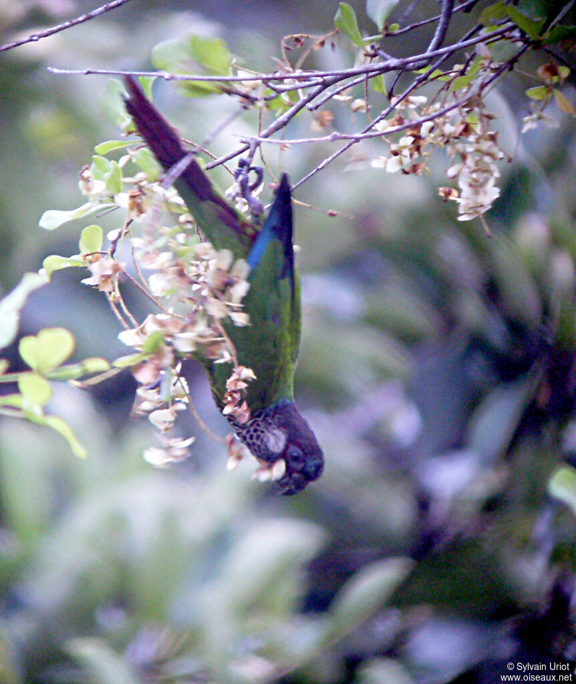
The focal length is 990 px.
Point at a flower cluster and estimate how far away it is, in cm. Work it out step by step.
Pixel: (175, 297)
Endpoints: (128, 152), (191, 442)
Apparent span = √((191 − 128)² + (442 − 152)²) = 297 px
Physical span ≈ 14.5 cm
Distance from the camera = focal length × physical span / apparent span = 990 × 14.5 / 297 = 48.3 cm
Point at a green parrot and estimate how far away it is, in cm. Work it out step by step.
Pixel: (258, 302)
Endpoints: (128, 77), (309, 480)
Apparent span = √((309 − 128)² + (480 − 77)²) = 442 px
Physical span ≈ 22.4 cm
Distance from the camera = focal length × physical span / apparent span = 990 × 22.4 / 442 = 50.2 cm
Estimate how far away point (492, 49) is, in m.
0.51
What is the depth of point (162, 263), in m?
0.47
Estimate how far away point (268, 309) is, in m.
0.50
